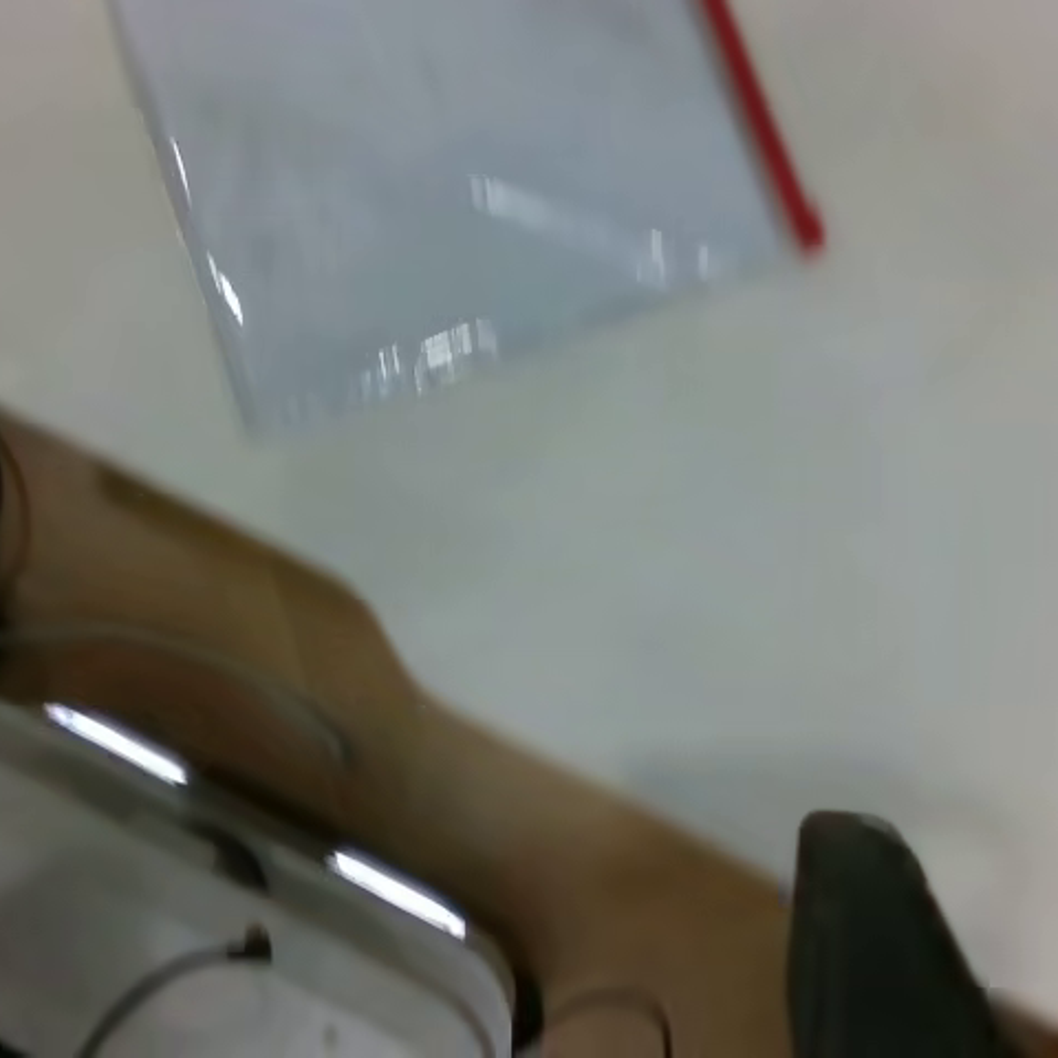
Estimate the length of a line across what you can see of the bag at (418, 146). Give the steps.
True size ~ 23.3 cm
Opposite edges: (180, 226), (739, 40)
Size in pixels = sqrt((739 - 180)**2 + (226 - 40)**2) = 589 px
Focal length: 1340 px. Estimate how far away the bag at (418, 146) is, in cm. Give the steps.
Distance = focal length * true size / size in pixels = 1340 * 23.3 / 589 = 53.0 cm
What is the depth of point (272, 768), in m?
1.38
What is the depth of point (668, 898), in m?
1.32
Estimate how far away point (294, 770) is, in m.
1.37
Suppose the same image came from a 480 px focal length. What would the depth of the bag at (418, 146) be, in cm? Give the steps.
Distance = focal length * true size / size in pixels = 480 * 23.3 / 589 = 19.0 cm
